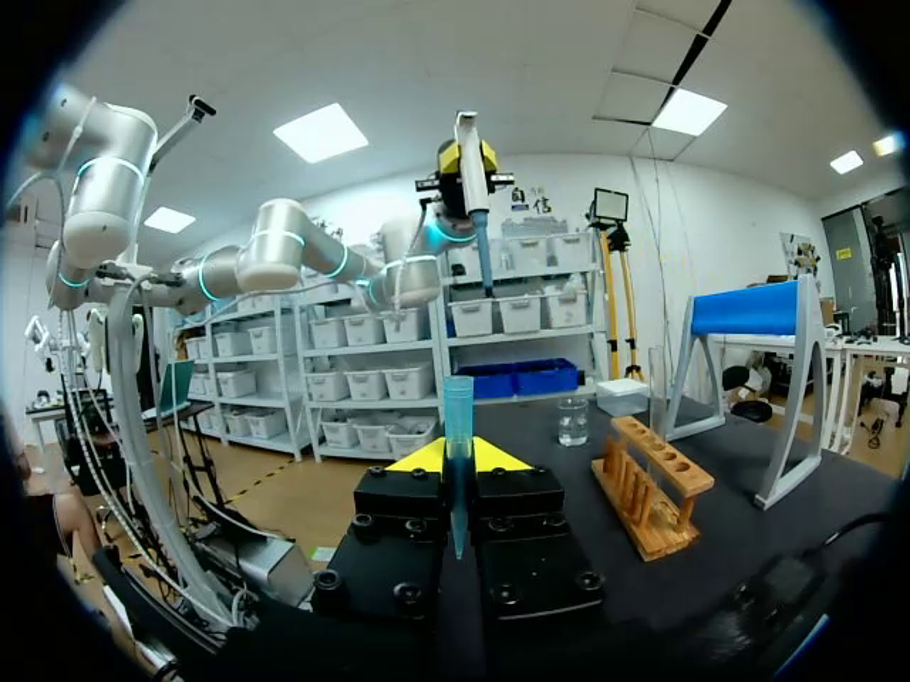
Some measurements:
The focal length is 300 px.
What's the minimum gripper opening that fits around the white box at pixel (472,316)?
24.4 centimeters.
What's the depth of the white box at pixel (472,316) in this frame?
197.6 centimeters.
